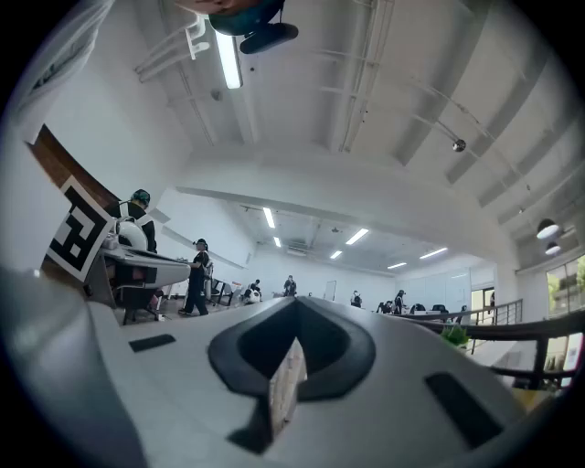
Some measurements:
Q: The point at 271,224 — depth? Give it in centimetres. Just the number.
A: 448.9
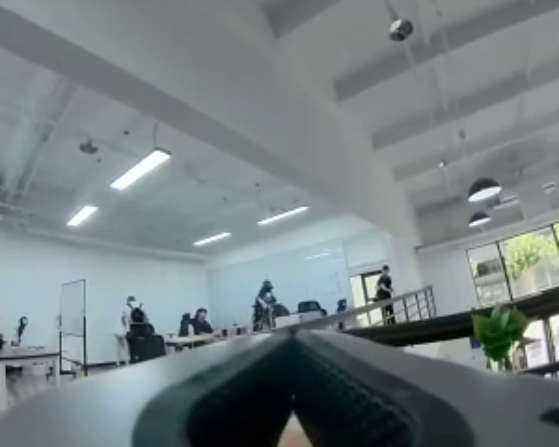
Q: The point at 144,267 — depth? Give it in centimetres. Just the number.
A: 642.1
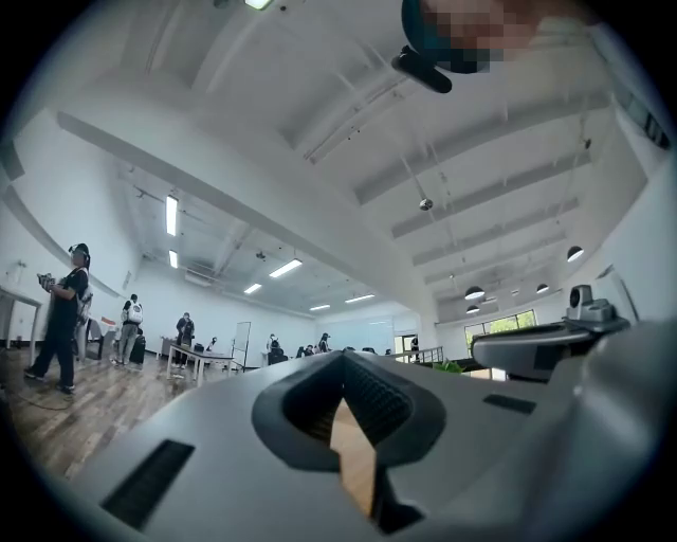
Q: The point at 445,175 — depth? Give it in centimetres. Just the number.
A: 234.4
